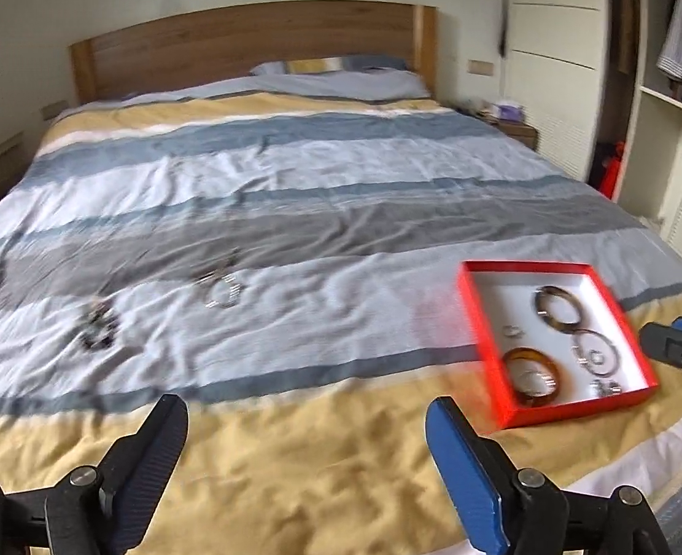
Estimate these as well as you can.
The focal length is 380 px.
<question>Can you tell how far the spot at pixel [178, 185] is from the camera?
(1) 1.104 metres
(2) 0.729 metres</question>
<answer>2</answer>
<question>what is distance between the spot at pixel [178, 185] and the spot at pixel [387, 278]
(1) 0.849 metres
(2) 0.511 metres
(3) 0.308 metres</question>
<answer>2</answer>
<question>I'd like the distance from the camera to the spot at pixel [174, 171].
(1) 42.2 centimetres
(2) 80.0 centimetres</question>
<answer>2</answer>
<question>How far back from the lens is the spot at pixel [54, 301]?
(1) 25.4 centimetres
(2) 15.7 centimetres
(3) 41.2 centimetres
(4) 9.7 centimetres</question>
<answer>3</answer>
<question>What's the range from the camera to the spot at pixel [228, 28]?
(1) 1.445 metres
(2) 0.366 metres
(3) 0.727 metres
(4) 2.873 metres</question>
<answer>1</answer>
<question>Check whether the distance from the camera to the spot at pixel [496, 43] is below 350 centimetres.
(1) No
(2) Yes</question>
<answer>2</answer>
